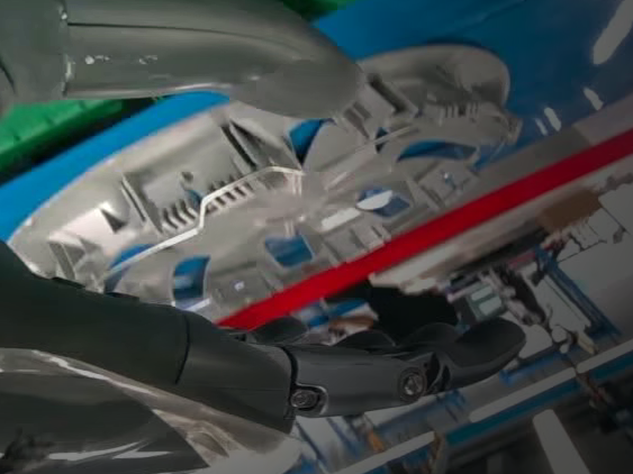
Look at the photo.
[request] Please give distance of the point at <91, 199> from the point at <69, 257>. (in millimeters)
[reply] 48
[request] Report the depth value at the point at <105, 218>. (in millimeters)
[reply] 319
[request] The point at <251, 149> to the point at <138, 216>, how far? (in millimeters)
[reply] 79
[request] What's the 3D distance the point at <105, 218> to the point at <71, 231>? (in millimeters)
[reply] 23
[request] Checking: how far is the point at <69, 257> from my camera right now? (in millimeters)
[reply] 332
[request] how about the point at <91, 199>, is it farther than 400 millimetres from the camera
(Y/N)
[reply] N.
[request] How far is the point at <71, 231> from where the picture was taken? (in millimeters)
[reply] 323
